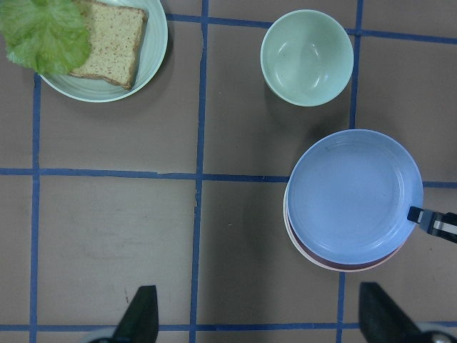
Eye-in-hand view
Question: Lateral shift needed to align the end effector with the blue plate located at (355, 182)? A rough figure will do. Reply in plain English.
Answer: In the left-right direction, the blue plate located at (355, 182) is displaced from the claw by 19 cm to the right.

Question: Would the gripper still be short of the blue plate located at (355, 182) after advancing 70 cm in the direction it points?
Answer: No.

